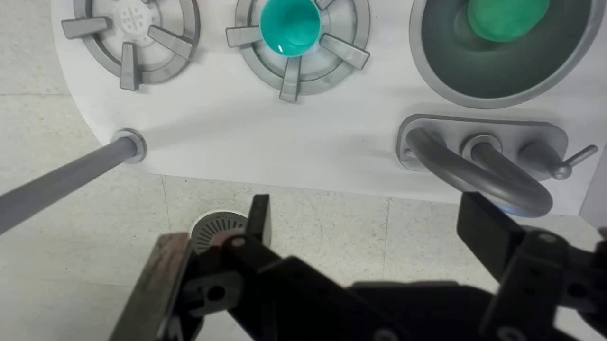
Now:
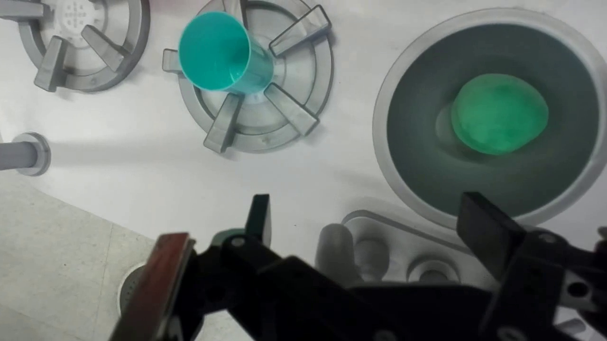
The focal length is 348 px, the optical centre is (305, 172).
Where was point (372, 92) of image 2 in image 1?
[405, 16]
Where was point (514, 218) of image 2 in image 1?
[534, 87]
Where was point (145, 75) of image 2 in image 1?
[207, 54]
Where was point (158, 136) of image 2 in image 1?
[232, 102]
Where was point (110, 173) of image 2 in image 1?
[201, 143]
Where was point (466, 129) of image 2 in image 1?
[487, 26]
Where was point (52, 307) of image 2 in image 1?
[137, 272]
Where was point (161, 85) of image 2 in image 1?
[223, 58]
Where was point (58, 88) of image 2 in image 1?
[139, 86]
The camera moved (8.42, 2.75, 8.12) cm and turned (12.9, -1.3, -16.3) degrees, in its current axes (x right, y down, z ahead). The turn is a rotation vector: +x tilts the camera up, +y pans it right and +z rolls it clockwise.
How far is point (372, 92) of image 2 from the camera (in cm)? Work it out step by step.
Match in image 1: (405, 16)
Lens distortion: small
Without the rotation = (405, 16) rotated by (-12.9, 1.3, 16.3) degrees = (434, 134)
Disparity in x = 434 - 372 = 62 px
Pixels from centre = 434 - 305 = 129 px
Depth = (focal length * move right - pixels from centre * move ahead) / disparity = (348 * 8.42 - 129 * 8.12) / 62 = (2930.16 - 1047.48) / 62 = 1882.68 / 62 = 30.4 cm
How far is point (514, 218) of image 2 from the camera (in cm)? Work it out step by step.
Match in image 1: (534, 87)
Lens distortion: small
Without the rotation = (534, 87) rotated by (-12.9, 1.3, 16.3) degrees = (547, 234)
Disparity in x = 547 - 514 = 33 px
Pixels from centre = 547 - 305 = 242 px
Depth = (focal length * move right - pixels from centre * move ahead) / disparity = (348 * 8.42 - 242 * 8.12) / 33 = (2930.16 - 1965.04) / 33 = 965.12 / 33 = 29.2 cm
